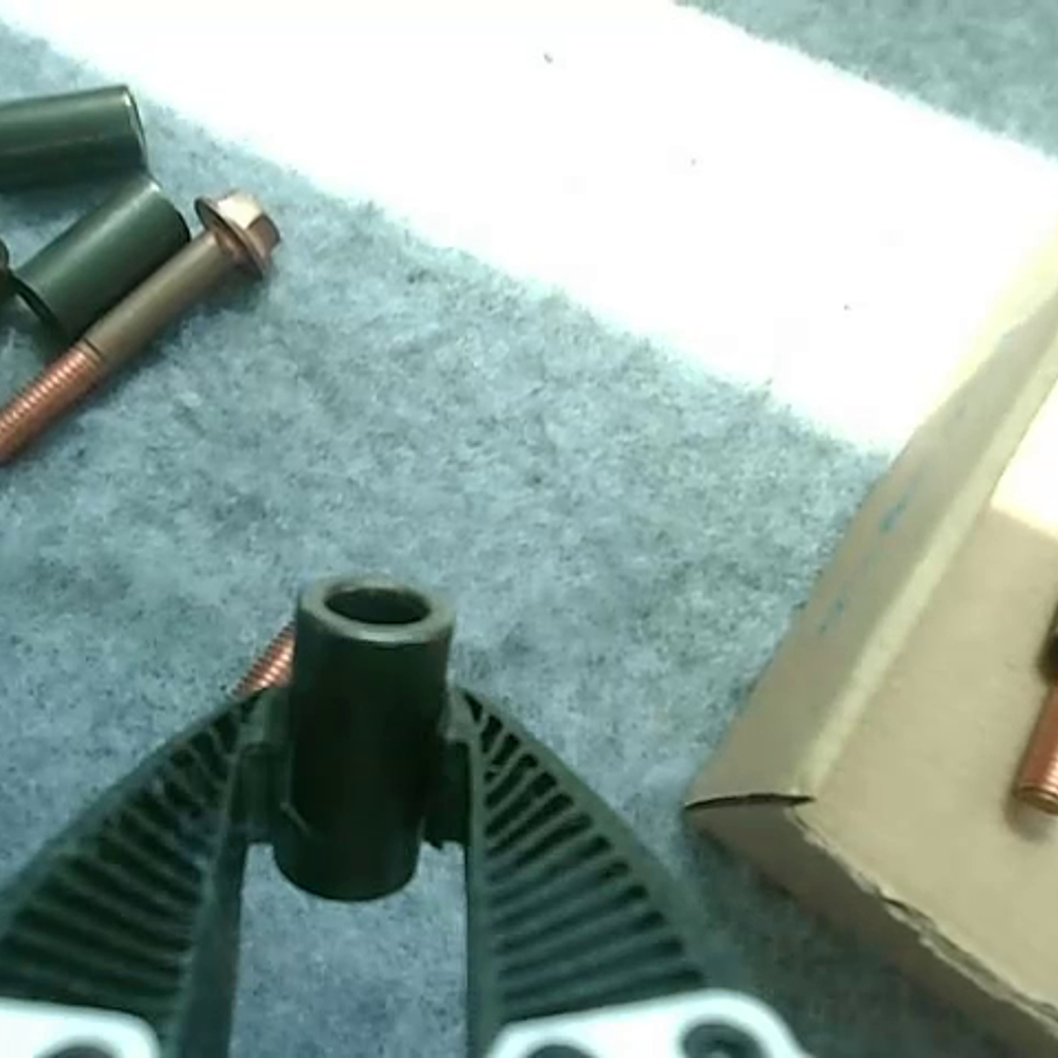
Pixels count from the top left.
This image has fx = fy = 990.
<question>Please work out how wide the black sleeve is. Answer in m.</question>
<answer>0.019 m</answer>
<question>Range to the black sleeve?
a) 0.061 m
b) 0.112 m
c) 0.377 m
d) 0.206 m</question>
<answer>b</answer>
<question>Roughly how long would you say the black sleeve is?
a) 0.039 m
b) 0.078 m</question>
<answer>a</answer>
